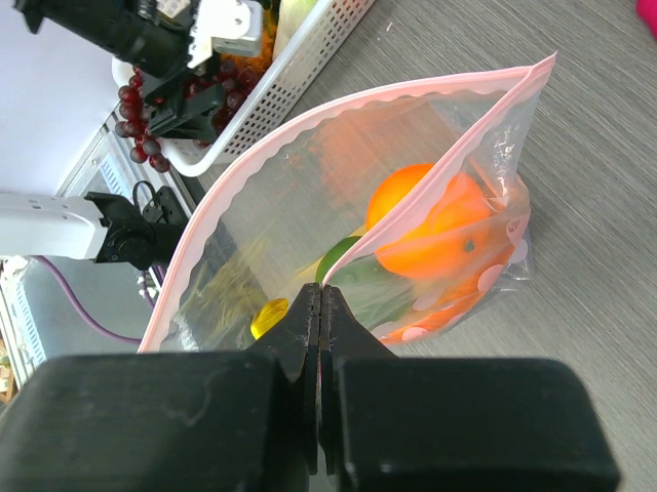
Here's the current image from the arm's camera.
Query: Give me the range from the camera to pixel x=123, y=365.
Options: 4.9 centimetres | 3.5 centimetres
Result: 3.5 centimetres
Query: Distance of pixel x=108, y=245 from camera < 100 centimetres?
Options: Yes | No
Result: Yes
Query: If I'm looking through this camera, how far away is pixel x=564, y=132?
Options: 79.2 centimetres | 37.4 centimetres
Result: 37.4 centimetres
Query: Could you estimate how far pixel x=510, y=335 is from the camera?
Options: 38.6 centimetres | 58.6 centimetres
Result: 38.6 centimetres
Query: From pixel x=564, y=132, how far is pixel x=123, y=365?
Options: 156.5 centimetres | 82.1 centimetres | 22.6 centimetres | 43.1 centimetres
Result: 43.1 centimetres
